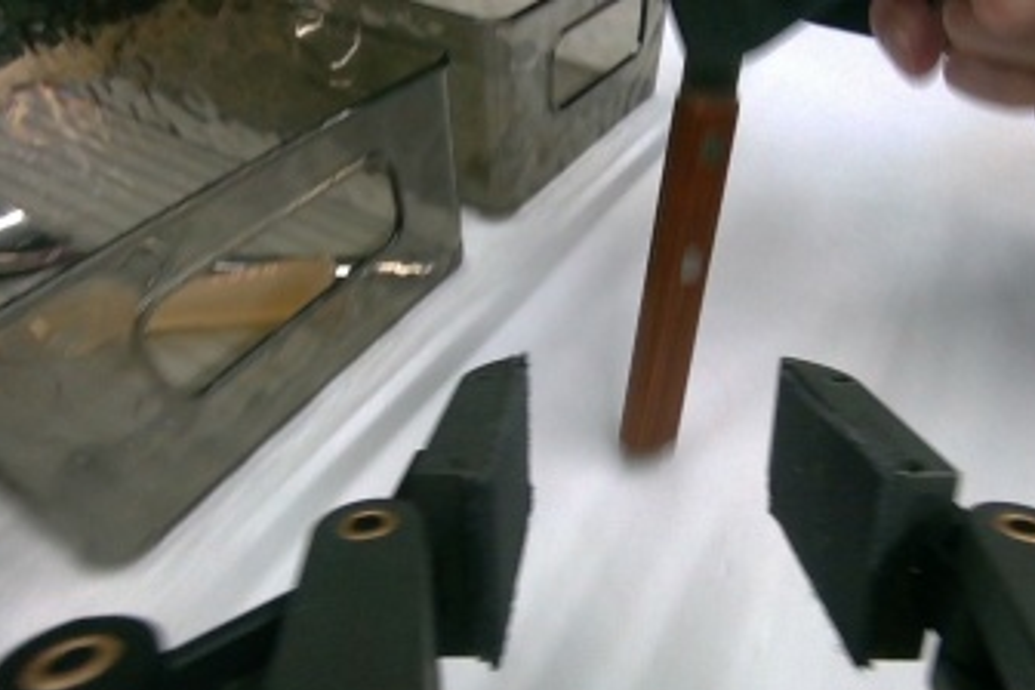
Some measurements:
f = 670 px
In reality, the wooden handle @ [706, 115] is 1.3 cm wide.
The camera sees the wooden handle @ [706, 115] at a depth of 13.4 cm.
